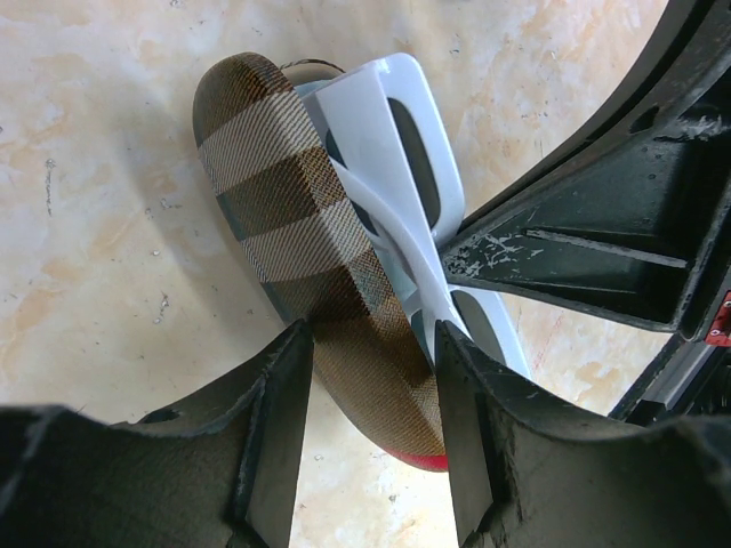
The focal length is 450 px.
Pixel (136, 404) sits 16.8 cm from the camera.
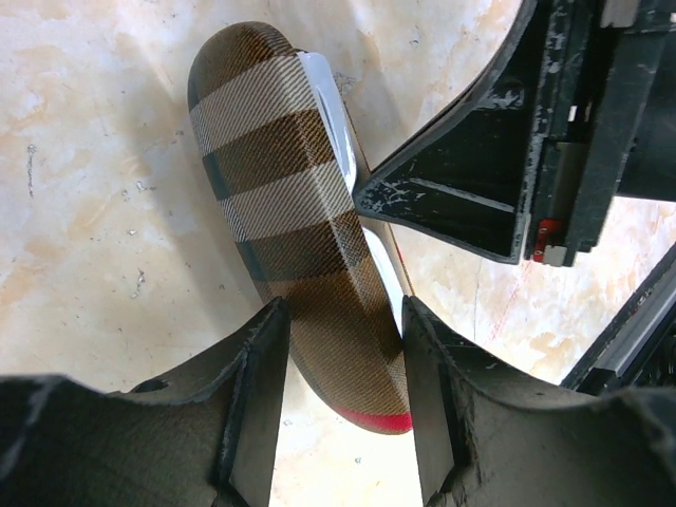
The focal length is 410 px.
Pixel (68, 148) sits 15.6 cm from the camera.
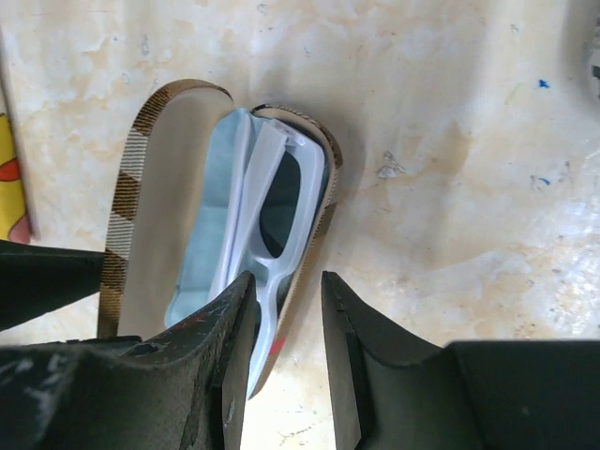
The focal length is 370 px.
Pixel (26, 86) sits 26.5 cm from the camera.
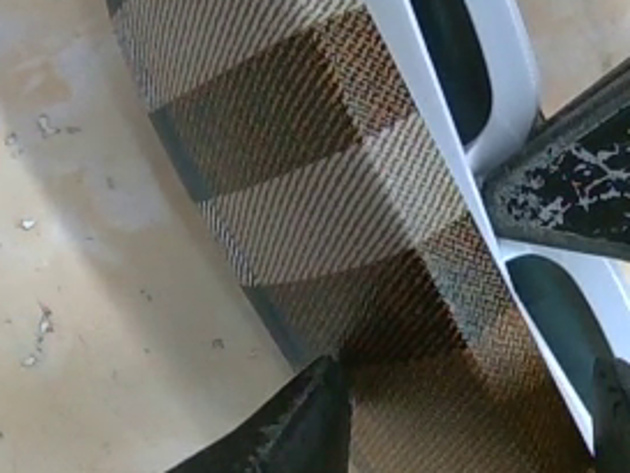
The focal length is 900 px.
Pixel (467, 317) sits 12.8 cm from the camera.
